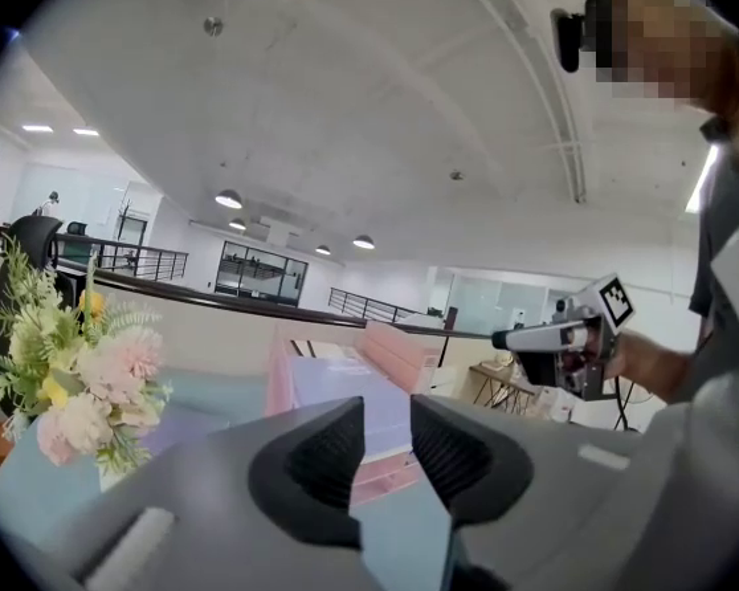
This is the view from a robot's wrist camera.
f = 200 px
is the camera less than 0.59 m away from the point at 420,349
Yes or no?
Yes

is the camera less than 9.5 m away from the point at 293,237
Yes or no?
Yes

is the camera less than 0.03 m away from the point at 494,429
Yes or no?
No

